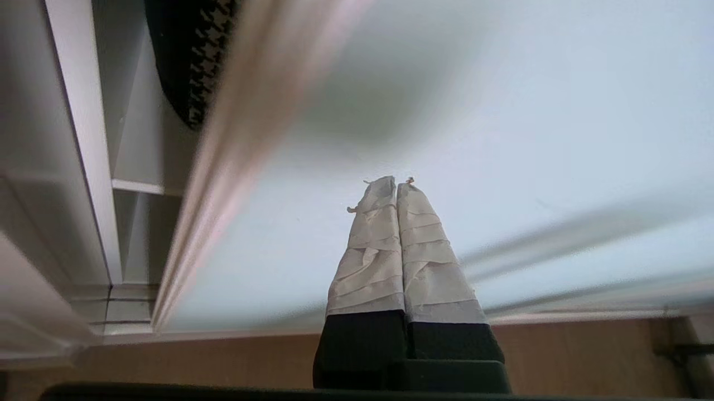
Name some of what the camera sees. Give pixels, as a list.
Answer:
- glass (502, 111)
- white shelf (145, 187)

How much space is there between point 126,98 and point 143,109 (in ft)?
0.064

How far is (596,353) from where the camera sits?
1.502m

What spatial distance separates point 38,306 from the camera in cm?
37.8

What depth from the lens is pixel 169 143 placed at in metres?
0.382

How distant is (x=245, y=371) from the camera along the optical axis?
32.62 inches

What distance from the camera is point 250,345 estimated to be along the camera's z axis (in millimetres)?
858

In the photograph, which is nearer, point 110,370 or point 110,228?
point 110,228

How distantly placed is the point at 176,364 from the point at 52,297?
478 mm

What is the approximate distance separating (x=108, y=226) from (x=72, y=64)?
0.916ft

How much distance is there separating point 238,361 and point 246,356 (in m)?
0.022

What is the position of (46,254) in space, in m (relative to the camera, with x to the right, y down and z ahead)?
(-0.278, 0.044, 0.318)

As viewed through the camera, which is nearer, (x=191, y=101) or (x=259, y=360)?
(x=191, y=101)

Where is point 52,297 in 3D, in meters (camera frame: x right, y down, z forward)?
(-0.312, 0.094, 0.364)

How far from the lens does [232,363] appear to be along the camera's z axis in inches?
32.34

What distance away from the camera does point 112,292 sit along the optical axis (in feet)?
2.322

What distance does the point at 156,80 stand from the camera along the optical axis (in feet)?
1.306

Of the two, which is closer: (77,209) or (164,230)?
(77,209)
